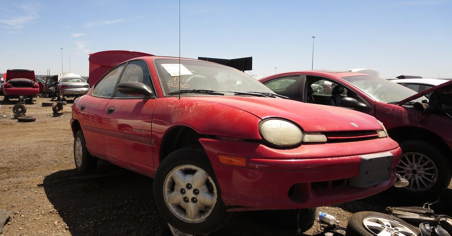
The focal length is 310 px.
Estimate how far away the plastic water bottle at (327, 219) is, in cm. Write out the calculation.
Edges: (318, 215), (338, 223)
Actual span ≈ 17.9 cm
Apparent span = √((338 - 318)² + (223 - 215)²) = 22 px
Distance from the camera = focal length × actual span / apparent span = 310 × 17.9 / 22 = 252.2 cm
